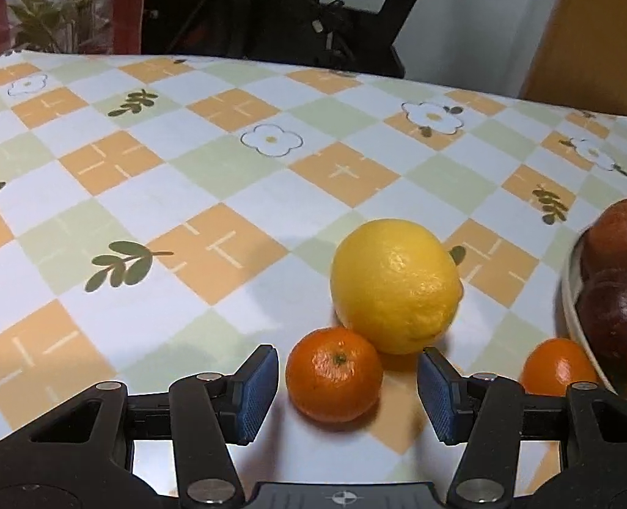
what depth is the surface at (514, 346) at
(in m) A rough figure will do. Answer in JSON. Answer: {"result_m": 0.22}
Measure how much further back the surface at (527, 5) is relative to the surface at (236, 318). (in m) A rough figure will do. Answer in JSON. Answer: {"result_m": 0.77}
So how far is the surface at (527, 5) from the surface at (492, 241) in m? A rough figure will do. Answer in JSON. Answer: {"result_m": 1.06}
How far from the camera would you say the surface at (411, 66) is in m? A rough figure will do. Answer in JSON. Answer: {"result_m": 1.21}
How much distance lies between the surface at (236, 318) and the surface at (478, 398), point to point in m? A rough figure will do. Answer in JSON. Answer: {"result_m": 0.13}
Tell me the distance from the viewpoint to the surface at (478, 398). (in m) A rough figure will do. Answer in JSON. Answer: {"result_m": 0.11}
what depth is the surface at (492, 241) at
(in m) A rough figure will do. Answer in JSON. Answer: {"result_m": 0.27}
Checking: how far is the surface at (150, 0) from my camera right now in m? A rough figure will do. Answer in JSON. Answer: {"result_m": 1.01}
